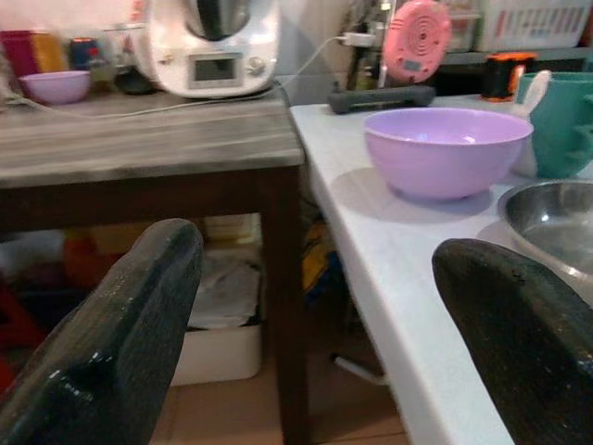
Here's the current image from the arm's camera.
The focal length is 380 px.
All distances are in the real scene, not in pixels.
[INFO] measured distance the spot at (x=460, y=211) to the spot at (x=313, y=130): 328 millimetres
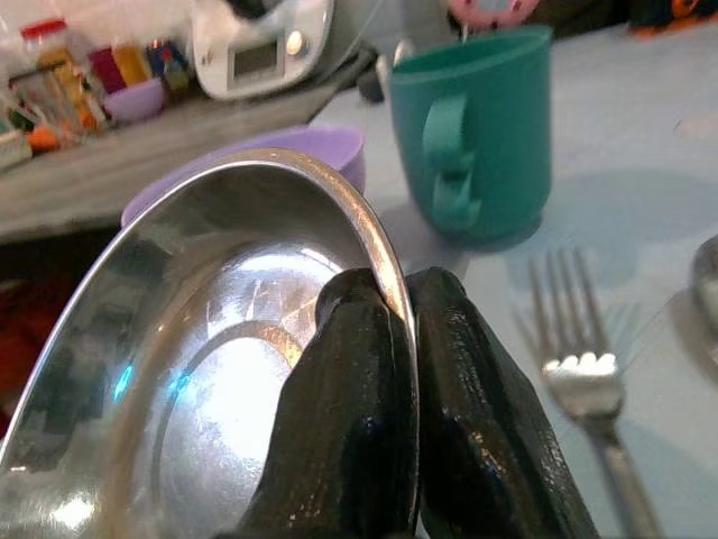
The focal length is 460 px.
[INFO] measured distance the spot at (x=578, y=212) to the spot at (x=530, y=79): 91 millimetres
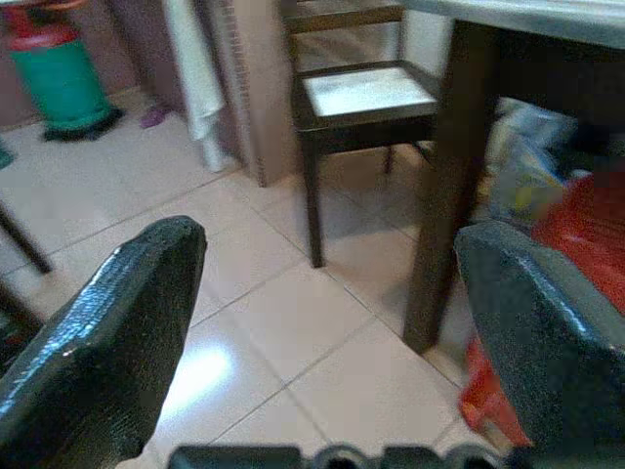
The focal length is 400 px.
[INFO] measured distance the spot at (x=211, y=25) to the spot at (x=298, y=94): 365 millimetres
